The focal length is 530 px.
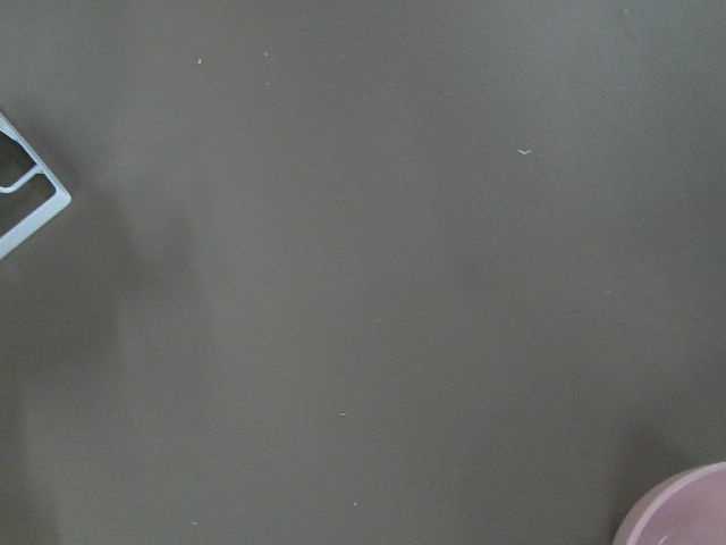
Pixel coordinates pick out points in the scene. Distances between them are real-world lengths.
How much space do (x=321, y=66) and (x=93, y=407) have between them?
0.263 metres

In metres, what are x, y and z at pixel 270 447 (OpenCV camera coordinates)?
(-0.053, 0.099, 0.302)

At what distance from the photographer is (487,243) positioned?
327 millimetres

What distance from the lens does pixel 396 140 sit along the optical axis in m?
0.346

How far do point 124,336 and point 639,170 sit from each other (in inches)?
13.30

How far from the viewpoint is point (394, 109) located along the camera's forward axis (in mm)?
352

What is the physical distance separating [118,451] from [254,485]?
0.272ft

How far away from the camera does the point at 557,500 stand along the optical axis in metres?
0.290

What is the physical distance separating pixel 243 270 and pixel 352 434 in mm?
120

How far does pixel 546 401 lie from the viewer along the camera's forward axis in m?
0.302

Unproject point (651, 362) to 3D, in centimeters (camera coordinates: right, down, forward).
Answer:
(16.7, 5.1, 30.5)

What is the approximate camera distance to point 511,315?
0.315 m

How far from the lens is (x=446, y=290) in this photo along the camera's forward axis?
1.052 feet

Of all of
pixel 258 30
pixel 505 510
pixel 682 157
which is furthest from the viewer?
pixel 258 30

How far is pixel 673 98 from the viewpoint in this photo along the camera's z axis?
34.5 centimetres

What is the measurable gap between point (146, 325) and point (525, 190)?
0.823ft

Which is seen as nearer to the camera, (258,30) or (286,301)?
(286,301)

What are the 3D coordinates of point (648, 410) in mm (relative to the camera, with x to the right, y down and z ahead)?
(162, 77, 299)

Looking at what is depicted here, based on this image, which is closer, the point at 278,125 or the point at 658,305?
the point at 658,305

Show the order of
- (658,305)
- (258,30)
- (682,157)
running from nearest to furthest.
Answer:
(658,305), (682,157), (258,30)

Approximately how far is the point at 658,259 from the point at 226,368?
26.9 cm

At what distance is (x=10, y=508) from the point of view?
300 millimetres
